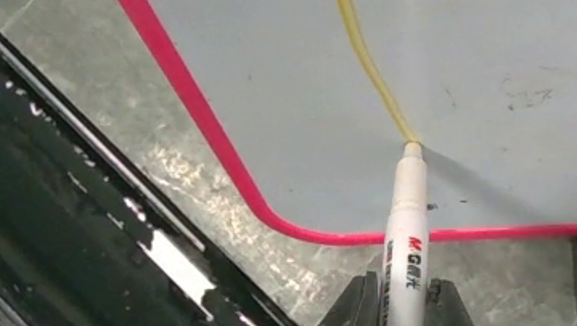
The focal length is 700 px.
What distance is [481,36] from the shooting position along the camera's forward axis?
5.80 inches

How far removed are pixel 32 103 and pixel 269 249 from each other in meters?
0.106

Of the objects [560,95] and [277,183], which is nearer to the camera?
[560,95]

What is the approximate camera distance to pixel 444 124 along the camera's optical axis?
17.3 cm

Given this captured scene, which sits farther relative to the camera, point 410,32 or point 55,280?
point 55,280

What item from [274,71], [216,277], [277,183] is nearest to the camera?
[274,71]

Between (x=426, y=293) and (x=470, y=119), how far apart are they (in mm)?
61

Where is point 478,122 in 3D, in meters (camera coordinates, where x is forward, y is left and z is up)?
(0.170, -0.047, 0.010)

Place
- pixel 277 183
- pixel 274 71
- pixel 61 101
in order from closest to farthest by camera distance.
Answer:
pixel 274 71 → pixel 277 183 → pixel 61 101

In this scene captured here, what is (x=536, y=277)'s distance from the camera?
22.9 cm

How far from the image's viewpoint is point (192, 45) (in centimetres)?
16.2

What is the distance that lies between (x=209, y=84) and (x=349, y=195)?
56 mm

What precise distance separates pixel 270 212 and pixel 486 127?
0.075 meters

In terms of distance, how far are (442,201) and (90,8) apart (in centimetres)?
15.7

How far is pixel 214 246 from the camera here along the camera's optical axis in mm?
266

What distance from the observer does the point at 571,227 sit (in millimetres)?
205

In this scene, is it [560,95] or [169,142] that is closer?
[560,95]

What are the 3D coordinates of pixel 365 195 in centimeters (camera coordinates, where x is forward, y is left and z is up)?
(20.4, -2.3, -0.9)

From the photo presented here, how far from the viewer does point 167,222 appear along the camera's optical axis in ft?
0.888

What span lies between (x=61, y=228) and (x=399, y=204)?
16.4 cm

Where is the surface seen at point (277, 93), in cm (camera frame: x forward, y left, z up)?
(17.2, 0.2, 1.6)

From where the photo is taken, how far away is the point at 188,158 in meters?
0.270

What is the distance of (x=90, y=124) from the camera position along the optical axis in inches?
11.06
